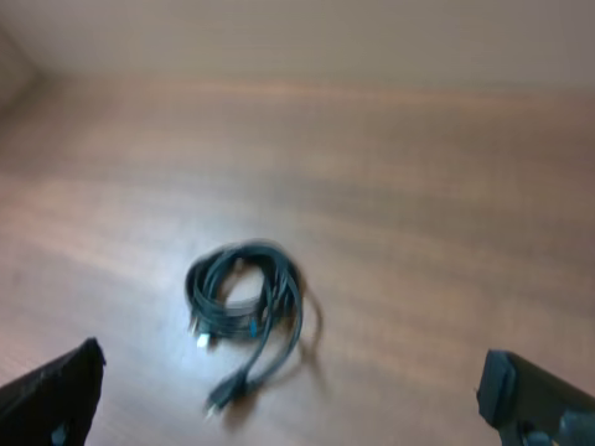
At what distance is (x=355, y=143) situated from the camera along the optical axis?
530 millimetres

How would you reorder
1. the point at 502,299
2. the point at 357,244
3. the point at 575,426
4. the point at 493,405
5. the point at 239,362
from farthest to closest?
1. the point at 357,244
2. the point at 239,362
3. the point at 502,299
4. the point at 493,405
5. the point at 575,426

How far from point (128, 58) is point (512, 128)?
67.8 cm

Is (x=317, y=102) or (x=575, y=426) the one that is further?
(x=317, y=102)

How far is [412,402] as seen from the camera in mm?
341

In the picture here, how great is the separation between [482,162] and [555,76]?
0.474 feet

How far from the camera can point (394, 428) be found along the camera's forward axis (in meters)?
0.33

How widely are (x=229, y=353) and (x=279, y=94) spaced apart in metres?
0.41

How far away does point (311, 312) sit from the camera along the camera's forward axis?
0.41 meters

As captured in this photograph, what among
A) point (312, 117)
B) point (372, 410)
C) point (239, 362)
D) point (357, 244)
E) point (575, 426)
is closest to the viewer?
point (575, 426)

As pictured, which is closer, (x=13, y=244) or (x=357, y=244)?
(x=357, y=244)

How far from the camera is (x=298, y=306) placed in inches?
16.23

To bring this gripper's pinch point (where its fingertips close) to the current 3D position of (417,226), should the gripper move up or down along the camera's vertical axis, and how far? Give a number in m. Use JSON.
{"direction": "up", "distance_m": 0.031}

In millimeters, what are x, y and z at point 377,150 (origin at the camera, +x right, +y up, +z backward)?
(102, 93, -513)

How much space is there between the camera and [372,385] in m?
0.36

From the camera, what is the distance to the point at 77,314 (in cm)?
49.0

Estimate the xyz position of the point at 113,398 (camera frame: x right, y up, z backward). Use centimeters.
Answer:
(-19.1, -18.2, -41.5)

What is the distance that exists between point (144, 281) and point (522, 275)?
0.42 metres

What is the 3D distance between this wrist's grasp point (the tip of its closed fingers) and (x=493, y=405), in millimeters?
46

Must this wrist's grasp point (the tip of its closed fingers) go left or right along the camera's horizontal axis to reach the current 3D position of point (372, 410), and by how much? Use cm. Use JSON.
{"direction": "right", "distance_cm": 6.5}

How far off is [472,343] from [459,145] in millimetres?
241

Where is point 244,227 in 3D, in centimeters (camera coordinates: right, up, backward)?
(-6.5, -0.5, -49.9)

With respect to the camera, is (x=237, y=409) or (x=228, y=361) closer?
(x=237, y=409)

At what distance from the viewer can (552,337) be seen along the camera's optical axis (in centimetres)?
34.0

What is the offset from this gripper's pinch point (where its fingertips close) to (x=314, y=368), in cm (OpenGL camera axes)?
(1.6, -10.3, -28.4)

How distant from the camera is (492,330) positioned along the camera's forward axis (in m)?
0.36

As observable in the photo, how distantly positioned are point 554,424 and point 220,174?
0.53 metres
